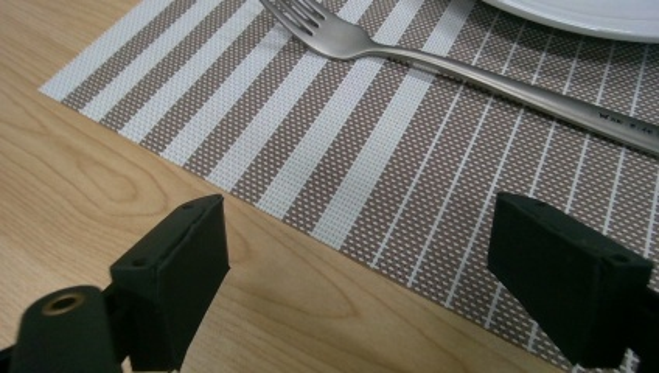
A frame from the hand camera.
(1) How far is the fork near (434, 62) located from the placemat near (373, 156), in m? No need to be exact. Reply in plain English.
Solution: The fork near (434, 62) and the placemat near (373, 156) are 0.05 metres apart.
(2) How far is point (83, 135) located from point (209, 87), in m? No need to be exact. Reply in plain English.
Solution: Point (83, 135) and point (209, 87) are 0.05 metres apart.
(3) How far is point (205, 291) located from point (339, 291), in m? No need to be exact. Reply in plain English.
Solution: Point (205, 291) and point (339, 291) are 0.05 metres apart.
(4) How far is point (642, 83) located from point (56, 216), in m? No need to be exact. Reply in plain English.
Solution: Point (642, 83) and point (56, 216) are 0.24 metres apart.
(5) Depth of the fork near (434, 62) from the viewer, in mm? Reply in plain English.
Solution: Looking through the camera, the fork near (434, 62) is about 139 millimetres away.
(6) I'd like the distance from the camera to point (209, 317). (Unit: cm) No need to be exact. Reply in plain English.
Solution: Point (209, 317) has a depth from the camera of 11 centimetres.
